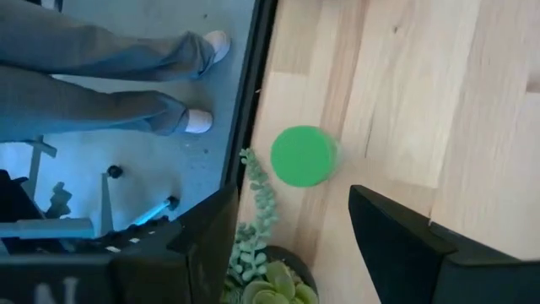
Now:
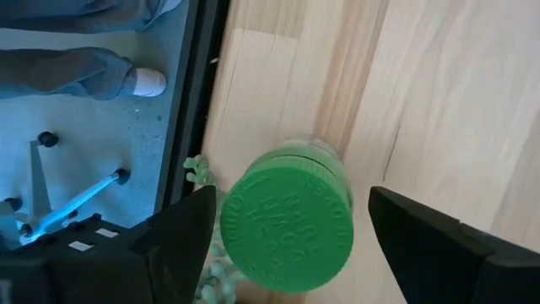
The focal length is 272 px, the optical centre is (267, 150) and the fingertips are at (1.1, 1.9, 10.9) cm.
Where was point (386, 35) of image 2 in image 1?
[359, 71]
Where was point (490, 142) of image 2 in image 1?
[429, 128]
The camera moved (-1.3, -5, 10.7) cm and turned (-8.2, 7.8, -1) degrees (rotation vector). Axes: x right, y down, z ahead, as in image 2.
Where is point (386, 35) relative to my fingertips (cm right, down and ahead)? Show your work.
Match in image 1: (359, 71)
Lens distortion: small
Corrected for the turn = (359, 71) rotated by (8.2, -7.8, 1) degrees = (325, 32)
Disparity in x = 325 - 386 = -61 px
Pixels from centre = 325 - 267 = 58 px
Depth = (focal length × move right - pixels from centre × move ahead) / disparity = (272 × (-1.3) - 58 × 10.7) / (-61) = (-353.6 - 620.6) / (-61) = -974.2 / (-61) = 16.0 cm
Right of the camera = (x - centre x) × depth / focal length = (386 - 267) × 16.0 / 272 = 7.0 cm
Down from the camera = (y - centre y) × depth / focal length = (35 - 150) × 16.0 / 272 = -6.8 cm
Offset = (right, down, depth) - fingertips = (7.0, -6.8, 16.0) - (1.1, 1.9, 10.9) = (5.9, -8.7, 5.1) cm
Would the fingertips close on that exact spot? no
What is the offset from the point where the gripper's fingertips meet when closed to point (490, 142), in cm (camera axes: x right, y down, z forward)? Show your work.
Match in image 1: (429, 128)
Lens distortion: small
Corrected for the turn = (429, 128) rotated by (8.2, -7.8, 1) degrees = (386, 93)
Disparity in x = 386 - 490 = -104 px
Pixels from centre = 386 - 267 = 119 px
Depth = (focal length × move right - pixels from centre × move ahead) / disparity = (272 × (-1.3) - 119 × 10.7) / (-104) = (-353.6 - 1273.3) / (-104) = -1626.9 / (-104) = 15.6 cm
Right of the camera ≈ 13.0 cm
Down from the camera ≈ -0.5 cm
Offset = (right, down, depth) - fingertips = (13.0, -0.5, 15.6) - (1.1, 1.9, 10.9) = (11.9, -2.4, 4.7) cm
Would the fingertips close on that exact spot? no
